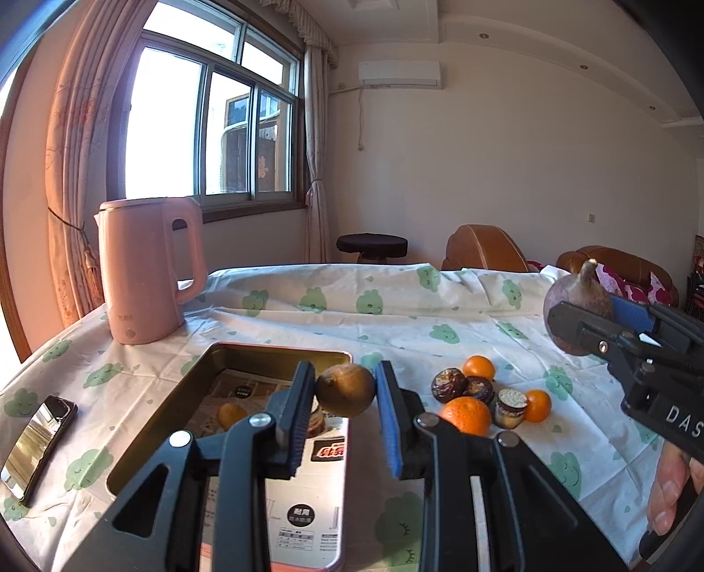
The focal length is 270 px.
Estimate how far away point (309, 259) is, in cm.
245.1
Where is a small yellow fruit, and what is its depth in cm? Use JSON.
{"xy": [231, 415], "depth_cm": 19.6}
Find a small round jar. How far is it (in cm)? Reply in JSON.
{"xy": [511, 407], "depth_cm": 19.4}
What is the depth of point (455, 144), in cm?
203.1
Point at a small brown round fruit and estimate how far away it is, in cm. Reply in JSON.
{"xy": [346, 390], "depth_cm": 10.8}
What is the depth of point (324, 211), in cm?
234.5
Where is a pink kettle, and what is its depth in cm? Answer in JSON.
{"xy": [148, 269], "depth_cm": 31.2}
